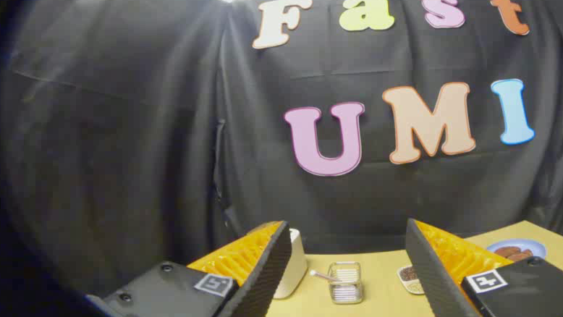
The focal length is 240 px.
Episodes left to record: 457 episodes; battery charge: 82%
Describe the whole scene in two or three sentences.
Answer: A gripper with two yellow ribbed fingers and black-and-white markers reaches over a yellow surface that holds a white object, a small metal basket-like item and a plate of brown food-like items. Behind it hangs a dark curtain decorated with large colourful letters.
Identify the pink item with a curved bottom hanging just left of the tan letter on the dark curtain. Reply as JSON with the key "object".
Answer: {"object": "letter U"}
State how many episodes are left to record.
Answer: 457 episodes
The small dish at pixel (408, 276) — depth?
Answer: 44.7 centimetres
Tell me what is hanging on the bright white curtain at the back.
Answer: The curtain is actually black or dark grey, and colourful letters hang on it.
